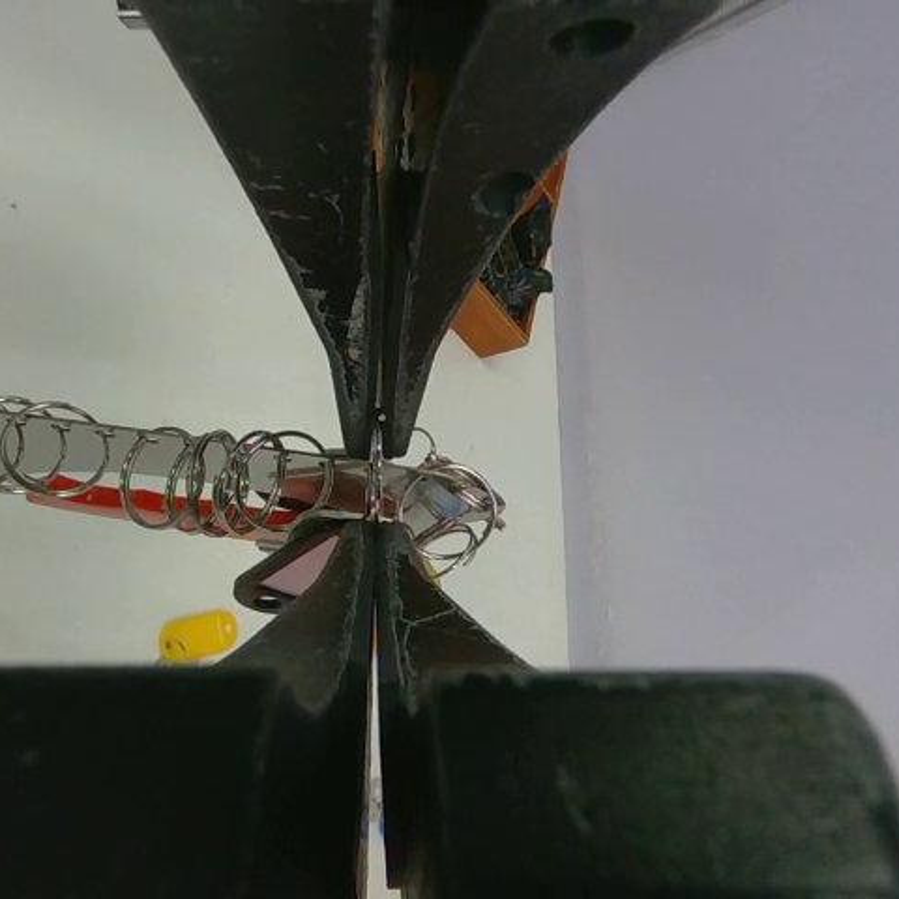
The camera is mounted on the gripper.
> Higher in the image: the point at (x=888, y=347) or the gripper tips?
The point at (x=888, y=347).
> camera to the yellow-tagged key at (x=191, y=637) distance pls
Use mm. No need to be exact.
About 382mm.
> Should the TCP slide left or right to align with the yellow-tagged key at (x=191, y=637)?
Left.
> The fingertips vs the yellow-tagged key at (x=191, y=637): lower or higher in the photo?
Higher.
